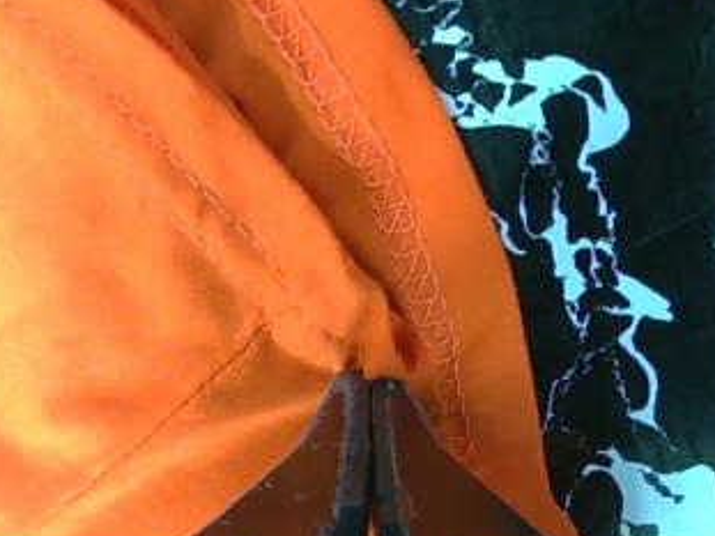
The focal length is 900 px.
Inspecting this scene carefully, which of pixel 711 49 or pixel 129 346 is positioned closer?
pixel 711 49

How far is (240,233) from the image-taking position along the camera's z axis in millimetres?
135

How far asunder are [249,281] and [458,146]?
0.122 feet

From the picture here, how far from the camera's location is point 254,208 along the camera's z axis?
0.133 metres

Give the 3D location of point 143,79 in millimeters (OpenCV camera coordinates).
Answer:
(-31, -27, 130)

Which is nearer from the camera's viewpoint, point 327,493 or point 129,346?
point 327,493

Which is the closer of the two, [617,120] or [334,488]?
[334,488]

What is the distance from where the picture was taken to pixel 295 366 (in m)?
0.140

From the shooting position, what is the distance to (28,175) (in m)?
0.139

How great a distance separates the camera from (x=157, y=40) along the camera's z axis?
130mm

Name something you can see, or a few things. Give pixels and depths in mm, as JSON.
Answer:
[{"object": "stitched hem", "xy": [178, 162], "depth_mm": 133}]

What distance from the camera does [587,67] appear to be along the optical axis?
0.419ft

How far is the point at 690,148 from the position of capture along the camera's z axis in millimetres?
127

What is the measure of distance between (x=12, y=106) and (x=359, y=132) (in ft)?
0.172

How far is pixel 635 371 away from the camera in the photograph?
14.0 centimetres

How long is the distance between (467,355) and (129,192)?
0.186 ft

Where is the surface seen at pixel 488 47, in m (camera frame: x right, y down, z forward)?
(0.019, -0.032, 0.131)

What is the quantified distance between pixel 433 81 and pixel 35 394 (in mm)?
83
